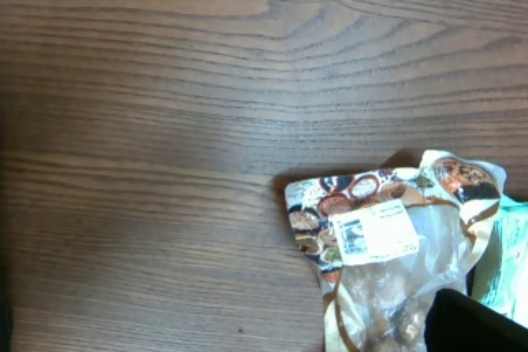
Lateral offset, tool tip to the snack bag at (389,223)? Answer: right: 112 mm
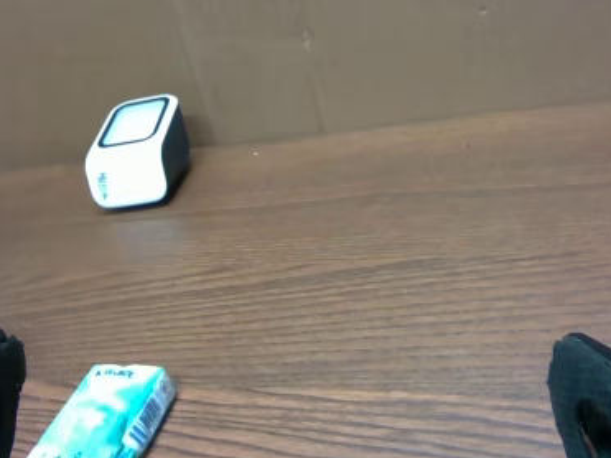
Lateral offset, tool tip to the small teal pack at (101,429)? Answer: left: 108 mm
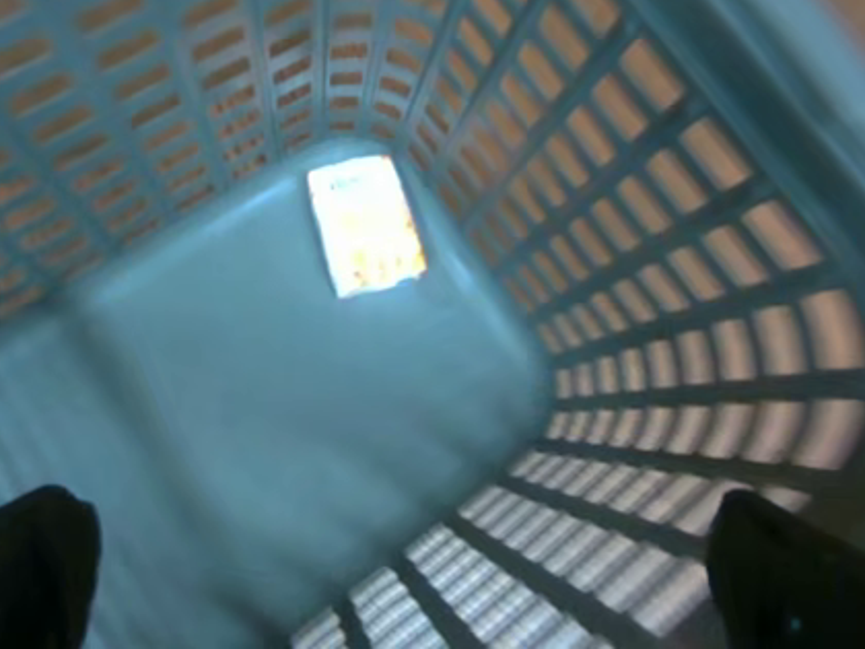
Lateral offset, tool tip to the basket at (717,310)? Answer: right: 123 mm
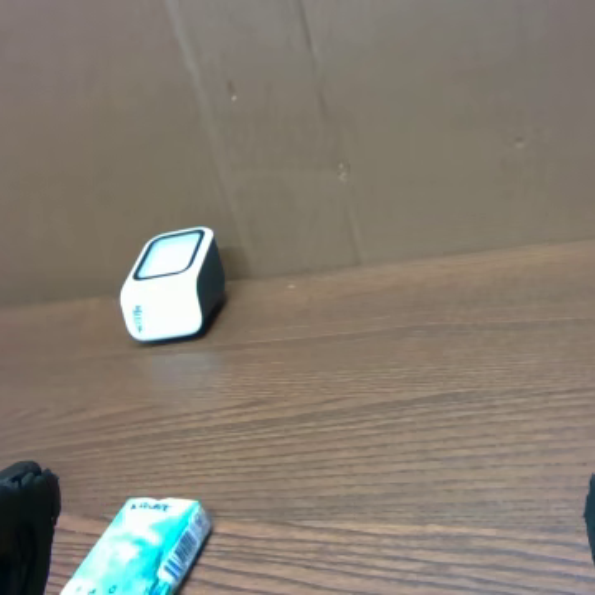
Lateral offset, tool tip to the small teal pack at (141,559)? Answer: left: 106 mm
